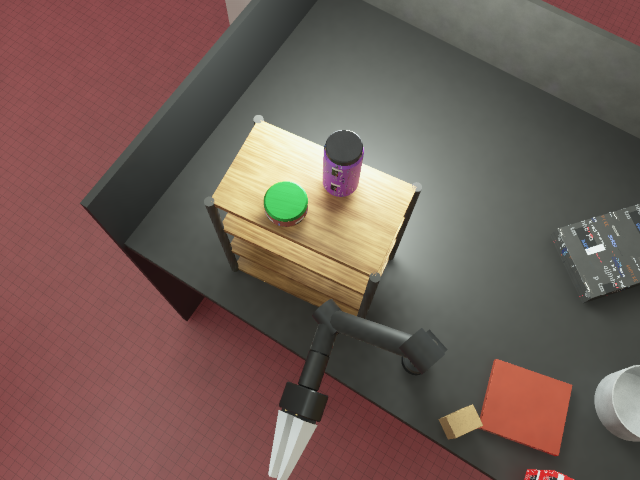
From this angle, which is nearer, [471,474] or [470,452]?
[470,452]

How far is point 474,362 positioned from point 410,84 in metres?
0.83

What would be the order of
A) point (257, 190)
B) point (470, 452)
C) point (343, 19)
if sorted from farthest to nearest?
point (343, 19)
point (470, 452)
point (257, 190)

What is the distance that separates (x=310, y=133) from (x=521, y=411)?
92.4 cm

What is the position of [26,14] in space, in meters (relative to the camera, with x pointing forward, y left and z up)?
(2.930, 1.456, 1.119)

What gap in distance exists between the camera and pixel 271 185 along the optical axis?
1.17 meters

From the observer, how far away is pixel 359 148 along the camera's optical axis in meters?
1.04

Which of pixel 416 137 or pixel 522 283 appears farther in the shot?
pixel 416 137

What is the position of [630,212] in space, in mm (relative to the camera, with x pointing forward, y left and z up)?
(1566, -823, 73)

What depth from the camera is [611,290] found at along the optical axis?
1.49m

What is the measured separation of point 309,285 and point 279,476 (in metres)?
0.45

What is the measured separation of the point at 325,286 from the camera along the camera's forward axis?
137.9cm

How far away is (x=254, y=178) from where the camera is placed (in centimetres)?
117.2

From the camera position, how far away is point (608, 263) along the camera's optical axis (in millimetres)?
1514

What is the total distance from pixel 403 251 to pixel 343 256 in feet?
1.61

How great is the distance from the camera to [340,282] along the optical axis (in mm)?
1241

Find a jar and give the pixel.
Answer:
(342, 162)

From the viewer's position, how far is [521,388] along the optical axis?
4.697ft
